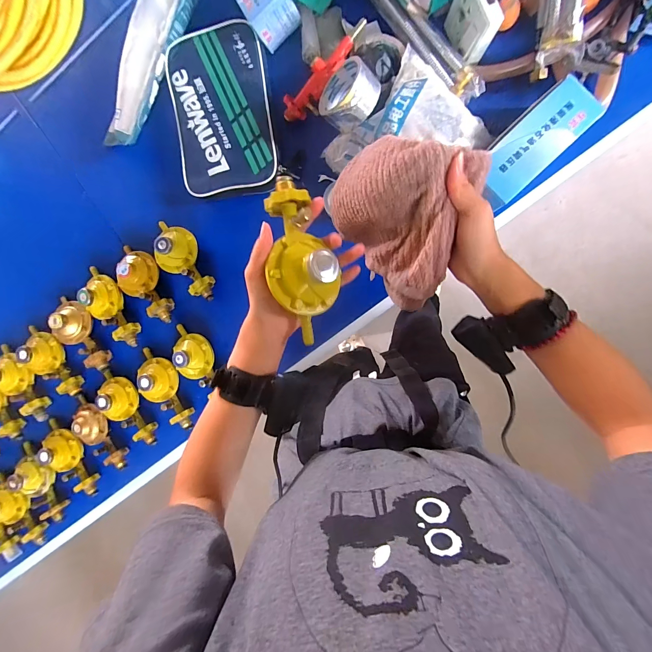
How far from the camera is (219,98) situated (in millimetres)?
555

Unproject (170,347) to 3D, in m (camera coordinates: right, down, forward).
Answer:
(-0.305, 0.042, 0.636)

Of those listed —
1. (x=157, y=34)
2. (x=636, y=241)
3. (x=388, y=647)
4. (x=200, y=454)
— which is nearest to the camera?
(x=388, y=647)

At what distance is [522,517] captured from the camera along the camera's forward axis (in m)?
0.21

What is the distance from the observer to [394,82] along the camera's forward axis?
50.1cm

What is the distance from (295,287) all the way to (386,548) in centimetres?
21.7

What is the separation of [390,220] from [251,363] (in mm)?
210

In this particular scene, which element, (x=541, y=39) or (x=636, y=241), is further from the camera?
(x=636, y=241)

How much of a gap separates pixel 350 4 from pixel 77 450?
0.97 metres

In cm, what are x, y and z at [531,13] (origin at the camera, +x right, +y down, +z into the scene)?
(32.1, -48.8, 50.4)

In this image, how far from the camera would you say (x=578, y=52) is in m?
0.47

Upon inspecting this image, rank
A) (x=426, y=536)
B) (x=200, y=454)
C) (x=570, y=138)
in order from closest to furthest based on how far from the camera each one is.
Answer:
1. (x=426, y=536)
2. (x=200, y=454)
3. (x=570, y=138)

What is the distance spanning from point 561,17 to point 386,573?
0.70m

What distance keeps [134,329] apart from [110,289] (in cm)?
8.5

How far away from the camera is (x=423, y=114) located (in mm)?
473

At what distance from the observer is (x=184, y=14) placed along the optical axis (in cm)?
56.3

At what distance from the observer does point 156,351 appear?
64.8 cm

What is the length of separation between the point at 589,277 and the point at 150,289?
5.316ft

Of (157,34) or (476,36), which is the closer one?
(476,36)

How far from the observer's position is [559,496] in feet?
0.83

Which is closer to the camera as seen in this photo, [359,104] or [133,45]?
[359,104]

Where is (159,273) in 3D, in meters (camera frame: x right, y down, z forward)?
(-0.317, -0.099, 0.612)

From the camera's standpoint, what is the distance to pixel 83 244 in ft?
3.14
